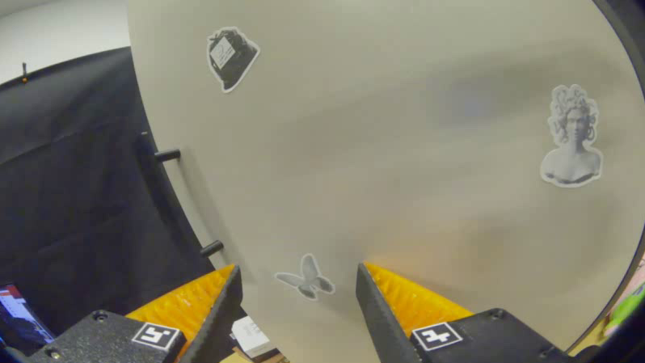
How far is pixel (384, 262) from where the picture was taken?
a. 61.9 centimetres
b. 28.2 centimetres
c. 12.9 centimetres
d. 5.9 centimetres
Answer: c. 12.9 centimetres
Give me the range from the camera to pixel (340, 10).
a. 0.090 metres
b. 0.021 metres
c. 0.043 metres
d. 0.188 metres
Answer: a. 0.090 metres
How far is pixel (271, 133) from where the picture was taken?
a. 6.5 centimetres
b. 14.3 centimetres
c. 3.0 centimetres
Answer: b. 14.3 centimetres
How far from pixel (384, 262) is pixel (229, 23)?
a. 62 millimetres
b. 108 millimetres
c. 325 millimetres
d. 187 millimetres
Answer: d. 187 millimetres
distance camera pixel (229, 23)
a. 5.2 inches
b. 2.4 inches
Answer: a. 5.2 inches
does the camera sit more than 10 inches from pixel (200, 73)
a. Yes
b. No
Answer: b. No
